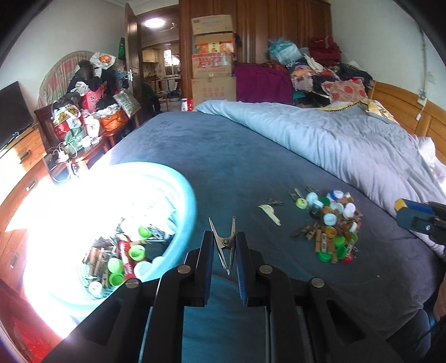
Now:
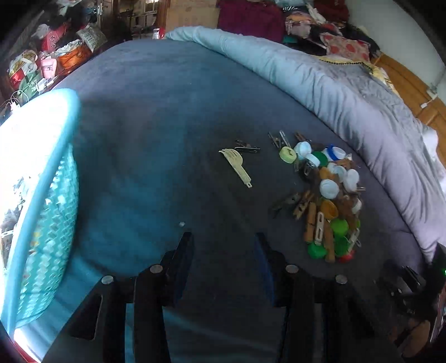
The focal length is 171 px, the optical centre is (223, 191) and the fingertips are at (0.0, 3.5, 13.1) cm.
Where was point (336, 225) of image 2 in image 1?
[336, 239]
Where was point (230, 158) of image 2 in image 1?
[266, 209]
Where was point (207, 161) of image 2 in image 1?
[253, 213]
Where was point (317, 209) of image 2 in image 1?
[321, 232]
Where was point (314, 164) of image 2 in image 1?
[319, 206]
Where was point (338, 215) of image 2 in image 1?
[337, 234]
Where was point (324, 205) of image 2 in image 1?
[326, 229]
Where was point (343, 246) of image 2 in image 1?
[343, 252]
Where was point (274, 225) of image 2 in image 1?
[295, 243]
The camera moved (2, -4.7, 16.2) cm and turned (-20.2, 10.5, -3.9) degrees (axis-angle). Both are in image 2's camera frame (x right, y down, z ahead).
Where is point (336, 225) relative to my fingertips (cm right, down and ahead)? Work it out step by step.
Same point in image 1: (336, 239)
Lens distortion: too large to triangulate
Estimated depth ~ 21.1 cm
Right of the camera ~ 17.0 cm
Down from the camera ~ 5.0 cm
From the fingertips = (right, down, depth) - fingertips = (17.0, 5.0, 21.1) - (0.0, 3.5, 13.1) = (17.0, 1.5, 8.0) cm
Between the fingers? no
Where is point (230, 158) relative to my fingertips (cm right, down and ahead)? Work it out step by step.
Same point in image 1: (266, 209)
Lens distortion: small
Corrected for the turn = (266, 209) rotated by (20.2, -10.5, 3.9) degrees = (235, 150)
Shift in y = 150 - 158 = -8 px, too small to triangulate
Estimated depth ~ 23.8 cm
Right of the camera ~ 1.1 cm
Down from the camera ~ -4.7 cm
From the fingertips = (right, down, depth) - fingertips = (1.1, -4.7, 23.8) - (0.0, 3.5, 13.1) = (1.1, -8.2, 10.7) cm
Between the fingers? no
